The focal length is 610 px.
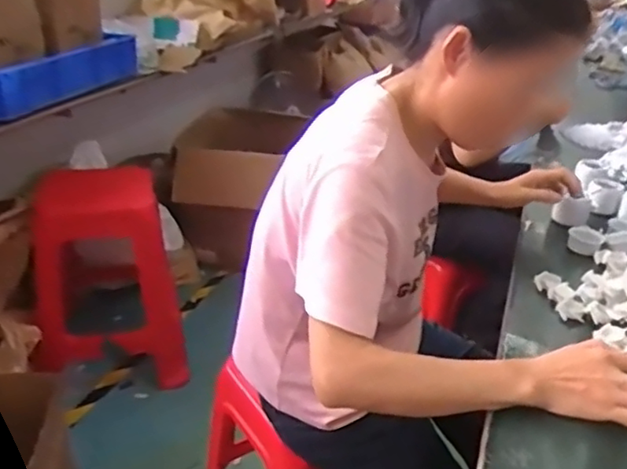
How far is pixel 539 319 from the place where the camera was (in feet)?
2.634

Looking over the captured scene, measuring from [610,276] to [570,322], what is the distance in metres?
0.122

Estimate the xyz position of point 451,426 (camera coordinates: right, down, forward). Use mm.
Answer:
(209, 291, 926)

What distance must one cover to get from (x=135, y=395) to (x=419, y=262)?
118.6 centimetres

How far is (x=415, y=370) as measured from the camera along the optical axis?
638 millimetres

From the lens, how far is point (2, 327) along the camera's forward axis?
156.1 cm

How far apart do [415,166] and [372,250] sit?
0.155 meters

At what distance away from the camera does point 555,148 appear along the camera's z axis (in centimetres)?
141.7

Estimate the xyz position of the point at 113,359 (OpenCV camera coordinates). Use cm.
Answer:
(-58.2, 36.4, 179.0)

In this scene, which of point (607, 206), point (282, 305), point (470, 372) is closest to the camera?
point (470, 372)

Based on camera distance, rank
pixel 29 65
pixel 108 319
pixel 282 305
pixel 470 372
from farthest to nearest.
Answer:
pixel 108 319 → pixel 29 65 → pixel 282 305 → pixel 470 372

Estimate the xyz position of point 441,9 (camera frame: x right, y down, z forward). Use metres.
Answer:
(0.156, -0.273, 0.746)

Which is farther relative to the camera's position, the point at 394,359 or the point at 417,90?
the point at 417,90

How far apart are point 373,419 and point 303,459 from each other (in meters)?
0.155

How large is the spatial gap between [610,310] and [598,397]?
8.22 inches

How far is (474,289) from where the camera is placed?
155.3 cm

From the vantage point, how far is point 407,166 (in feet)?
2.509

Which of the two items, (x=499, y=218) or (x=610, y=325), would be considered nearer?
(x=610, y=325)

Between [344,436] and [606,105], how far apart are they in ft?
5.403

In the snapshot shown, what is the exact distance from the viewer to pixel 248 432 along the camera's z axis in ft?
3.623

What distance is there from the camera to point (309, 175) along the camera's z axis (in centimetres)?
75.5

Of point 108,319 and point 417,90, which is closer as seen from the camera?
point 417,90

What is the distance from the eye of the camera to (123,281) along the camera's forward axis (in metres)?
2.046
